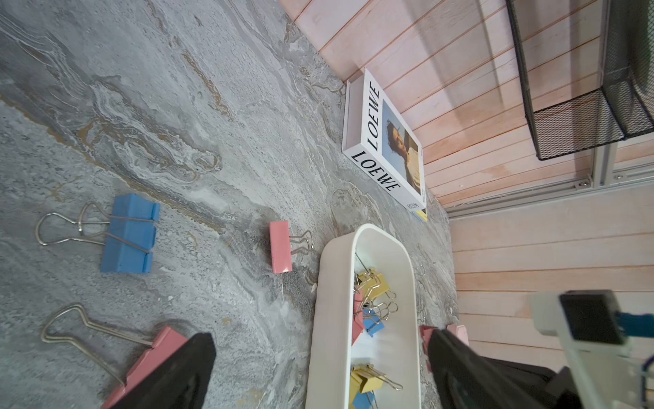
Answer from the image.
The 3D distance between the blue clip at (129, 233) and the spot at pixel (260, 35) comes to 28.3cm.
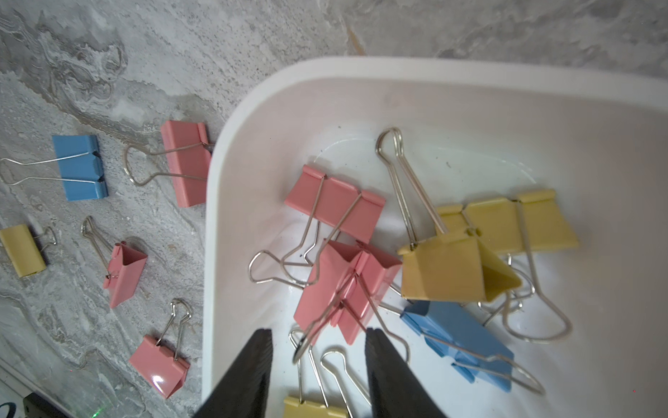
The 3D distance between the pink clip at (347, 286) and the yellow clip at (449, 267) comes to 4.9cm.
